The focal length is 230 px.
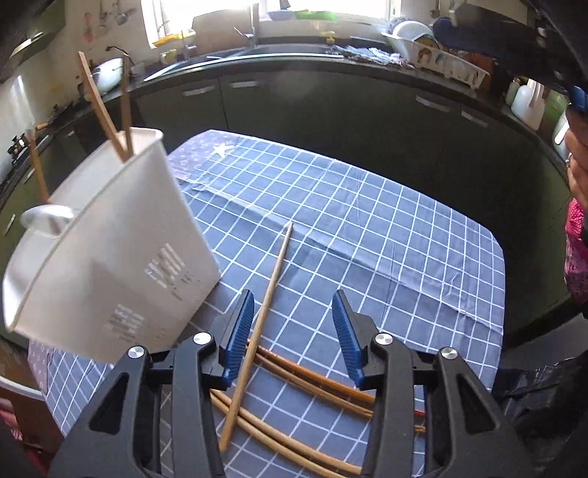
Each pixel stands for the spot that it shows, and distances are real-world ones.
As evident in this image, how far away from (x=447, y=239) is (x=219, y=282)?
279 mm

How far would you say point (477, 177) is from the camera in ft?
2.274

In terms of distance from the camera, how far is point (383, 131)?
66.5cm

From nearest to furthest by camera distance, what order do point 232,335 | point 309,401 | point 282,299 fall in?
point 232,335, point 309,401, point 282,299

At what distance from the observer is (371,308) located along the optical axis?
0.202 meters

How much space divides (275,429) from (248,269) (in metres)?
0.160

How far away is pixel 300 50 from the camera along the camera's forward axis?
74.7 centimetres

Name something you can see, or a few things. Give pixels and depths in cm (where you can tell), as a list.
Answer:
- white utensil caddy (110, 265): 9.4 cm
- loose chopsticks (265, 313): 20.1 cm
- spoon (46, 220)

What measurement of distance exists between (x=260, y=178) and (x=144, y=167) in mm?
223

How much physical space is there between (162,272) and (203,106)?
773 millimetres

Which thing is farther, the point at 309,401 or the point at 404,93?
the point at 404,93

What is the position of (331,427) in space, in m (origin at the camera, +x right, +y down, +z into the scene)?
(0.033, 0.157, 0.141)

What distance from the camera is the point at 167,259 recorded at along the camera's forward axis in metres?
0.139

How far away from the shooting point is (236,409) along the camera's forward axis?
14.8 centimetres

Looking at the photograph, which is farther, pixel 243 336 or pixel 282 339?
pixel 282 339

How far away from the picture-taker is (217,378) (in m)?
0.063

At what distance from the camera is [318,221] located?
0.263 meters

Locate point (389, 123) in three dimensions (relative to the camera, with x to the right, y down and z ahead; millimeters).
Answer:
(328, -394, 634)
